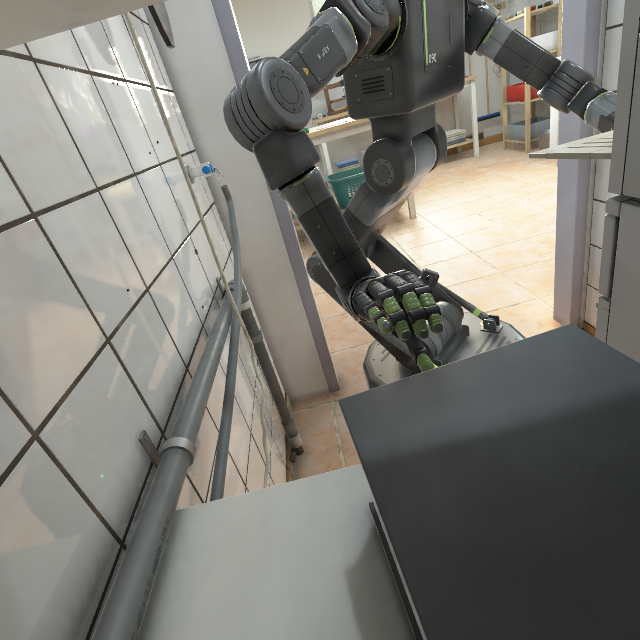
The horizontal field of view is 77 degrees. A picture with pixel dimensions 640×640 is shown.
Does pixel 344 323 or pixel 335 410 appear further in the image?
pixel 344 323

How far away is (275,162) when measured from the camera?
1.785 feet

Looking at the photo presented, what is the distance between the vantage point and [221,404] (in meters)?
0.82

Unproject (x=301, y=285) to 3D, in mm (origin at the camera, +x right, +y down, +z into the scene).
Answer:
(-65, -122, 1412)

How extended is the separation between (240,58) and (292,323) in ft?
2.74

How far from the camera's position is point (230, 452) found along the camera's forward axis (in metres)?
0.80

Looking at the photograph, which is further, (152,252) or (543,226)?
(543,226)

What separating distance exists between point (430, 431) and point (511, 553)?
3.52 inches

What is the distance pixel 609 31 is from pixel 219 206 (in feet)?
4.05

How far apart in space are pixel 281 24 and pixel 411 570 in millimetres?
5717

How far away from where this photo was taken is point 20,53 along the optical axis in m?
0.46

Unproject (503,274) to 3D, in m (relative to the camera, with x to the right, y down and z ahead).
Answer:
(0.991, -0.246, 2.153)

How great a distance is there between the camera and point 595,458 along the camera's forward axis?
227 mm

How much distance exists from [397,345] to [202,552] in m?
0.85

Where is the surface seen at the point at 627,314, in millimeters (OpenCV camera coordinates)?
(373, -7, 484)

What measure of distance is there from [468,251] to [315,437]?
168.2 centimetres

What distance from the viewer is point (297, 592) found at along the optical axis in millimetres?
340

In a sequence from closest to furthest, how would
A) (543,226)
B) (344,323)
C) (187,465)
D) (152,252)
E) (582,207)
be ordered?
(187,465) < (152,252) < (582,207) < (344,323) < (543,226)

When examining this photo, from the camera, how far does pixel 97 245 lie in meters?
0.51

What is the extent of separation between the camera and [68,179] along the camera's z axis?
0.49 m

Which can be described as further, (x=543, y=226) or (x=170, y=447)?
(x=543, y=226)

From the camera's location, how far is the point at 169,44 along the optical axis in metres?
0.89

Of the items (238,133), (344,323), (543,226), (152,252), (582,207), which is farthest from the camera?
(543,226)
